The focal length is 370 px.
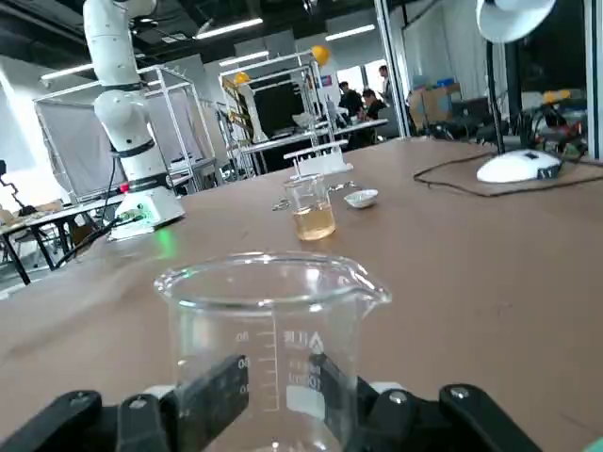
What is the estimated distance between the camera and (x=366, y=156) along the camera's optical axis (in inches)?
57.17

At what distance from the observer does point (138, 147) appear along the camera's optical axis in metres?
1.027

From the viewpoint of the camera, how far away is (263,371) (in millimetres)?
112

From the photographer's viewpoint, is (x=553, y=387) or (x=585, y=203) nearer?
(x=553, y=387)

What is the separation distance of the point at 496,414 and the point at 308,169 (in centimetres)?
118.2

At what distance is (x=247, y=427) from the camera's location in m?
0.114

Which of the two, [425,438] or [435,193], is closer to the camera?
[425,438]

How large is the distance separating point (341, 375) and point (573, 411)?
180 mm

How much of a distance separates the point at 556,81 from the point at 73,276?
147.5 centimetres

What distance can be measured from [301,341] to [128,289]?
0.582 m

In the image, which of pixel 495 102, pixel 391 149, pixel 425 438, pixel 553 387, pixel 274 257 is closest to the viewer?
pixel 425 438

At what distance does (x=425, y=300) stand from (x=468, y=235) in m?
0.169

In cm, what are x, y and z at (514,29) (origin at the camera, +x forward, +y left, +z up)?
(57.2, -33.5, 31.3)

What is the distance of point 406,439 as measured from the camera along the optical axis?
100 millimetres

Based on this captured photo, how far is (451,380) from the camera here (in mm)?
251

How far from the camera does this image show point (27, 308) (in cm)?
65.2

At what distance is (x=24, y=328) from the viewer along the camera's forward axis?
556 mm

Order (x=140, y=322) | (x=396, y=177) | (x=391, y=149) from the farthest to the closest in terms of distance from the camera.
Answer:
(x=391, y=149)
(x=396, y=177)
(x=140, y=322)

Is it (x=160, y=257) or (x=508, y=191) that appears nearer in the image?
(x=508, y=191)

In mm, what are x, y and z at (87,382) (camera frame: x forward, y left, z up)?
(363, 216, -156)

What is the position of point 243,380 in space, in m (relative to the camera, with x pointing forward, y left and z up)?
(0.113, 0.018, -0.048)

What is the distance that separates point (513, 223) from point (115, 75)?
103.8 cm

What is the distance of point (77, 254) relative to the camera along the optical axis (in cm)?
107.1
